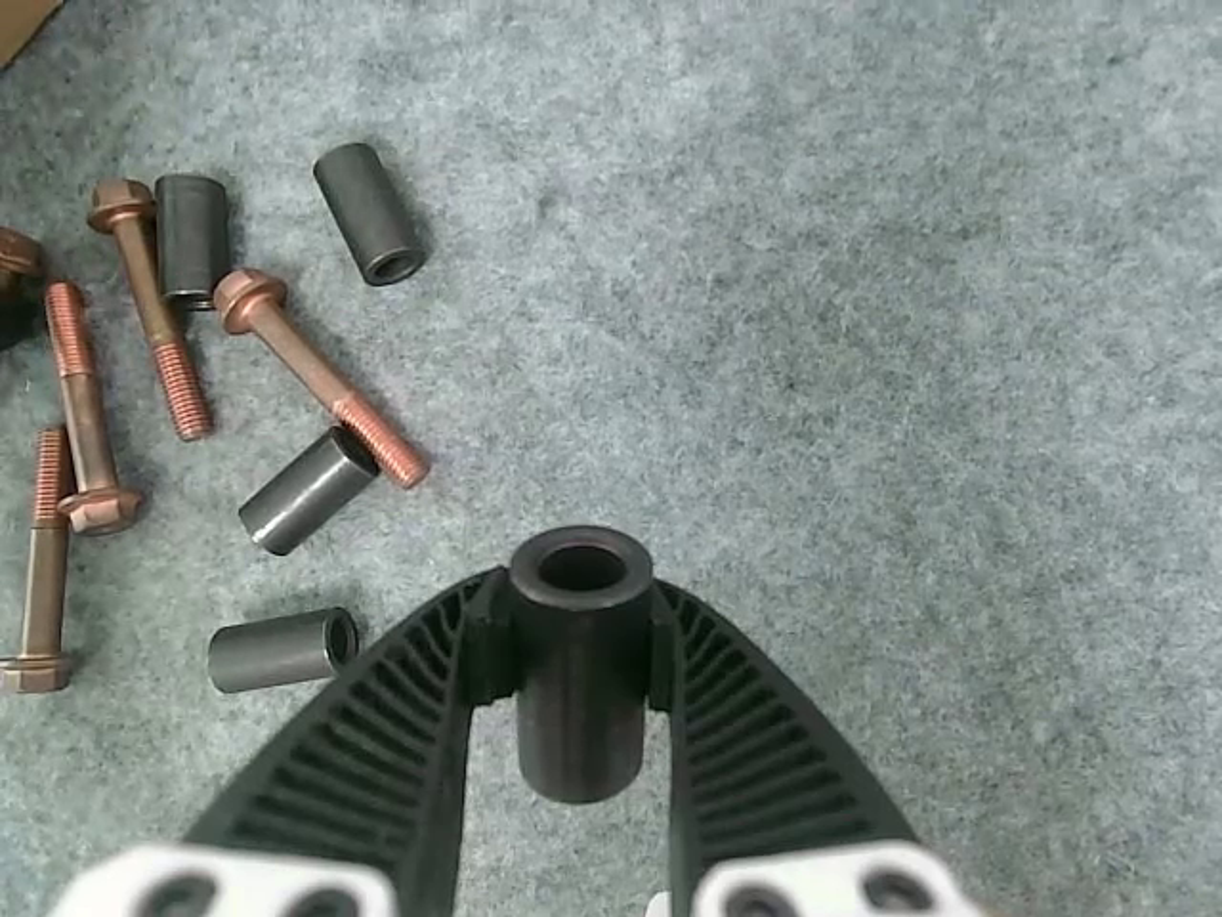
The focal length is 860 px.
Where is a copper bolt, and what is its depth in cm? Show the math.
Location: (121, 214)
Opposite edges: (112, 180), (181, 438)
Size in the image = sqrt((181 - 112)^2 + (438 - 180)^2) = 267 px
True size: about 7.5 cm
Distance from the camera = focal length * true size / size in the image = 860 * 7.5 / 267 = 24.2 cm
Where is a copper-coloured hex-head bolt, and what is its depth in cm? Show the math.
Location: (249, 297)
Opposite edges: (223, 278), (427, 462)
Size in the image = sqrt((427 - 223)^2 + (462 - 278)^2) = 275 px
True size: about 7.4 cm
Distance from the camera = focal length * true size / size in the image = 860 * 7.4 / 275 = 23.1 cm
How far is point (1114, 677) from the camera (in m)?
0.21
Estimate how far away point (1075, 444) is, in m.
0.21
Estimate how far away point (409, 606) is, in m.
0.24
